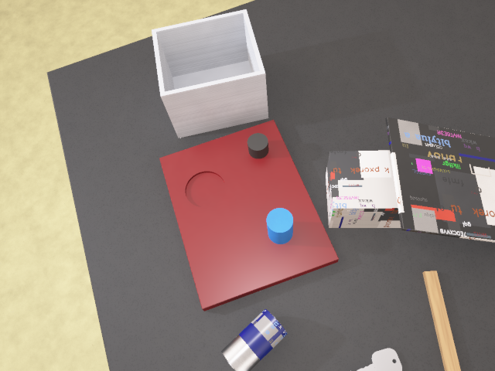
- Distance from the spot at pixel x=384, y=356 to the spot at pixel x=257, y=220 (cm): 19.3 cm
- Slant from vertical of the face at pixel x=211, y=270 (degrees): 90°
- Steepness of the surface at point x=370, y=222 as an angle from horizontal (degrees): 90°
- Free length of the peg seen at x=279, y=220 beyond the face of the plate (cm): 3.7 cm
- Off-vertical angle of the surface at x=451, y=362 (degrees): 90°
